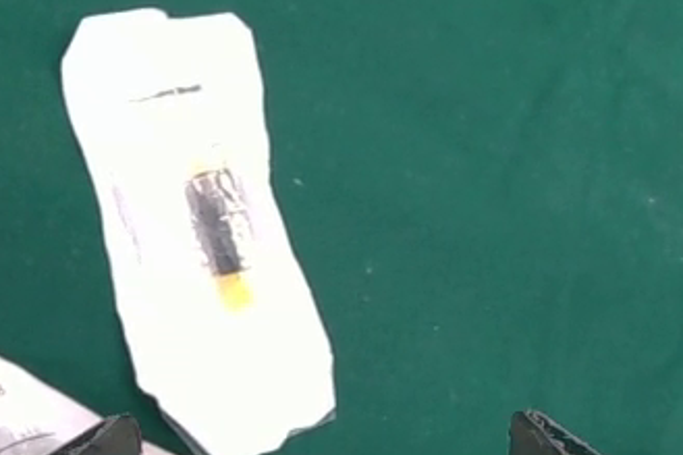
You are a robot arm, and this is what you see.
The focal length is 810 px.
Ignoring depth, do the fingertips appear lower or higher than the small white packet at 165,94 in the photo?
lower
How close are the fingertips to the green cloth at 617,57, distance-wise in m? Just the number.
0.209
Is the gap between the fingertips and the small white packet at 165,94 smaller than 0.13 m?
yes
